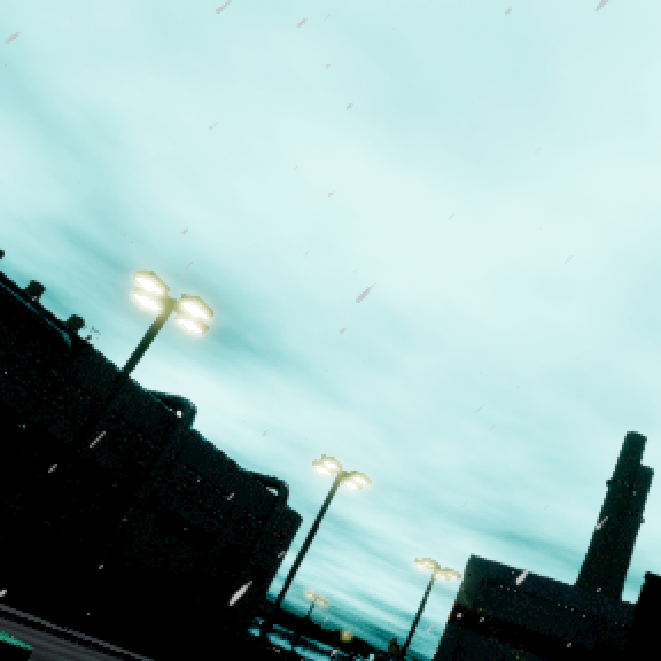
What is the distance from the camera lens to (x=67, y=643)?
41548 millimetres

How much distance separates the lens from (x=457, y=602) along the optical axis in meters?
34.2

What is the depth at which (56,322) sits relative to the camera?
46904mm

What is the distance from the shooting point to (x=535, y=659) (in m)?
31.1

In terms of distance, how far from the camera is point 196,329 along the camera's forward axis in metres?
21.6

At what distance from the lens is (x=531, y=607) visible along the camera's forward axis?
3261cm
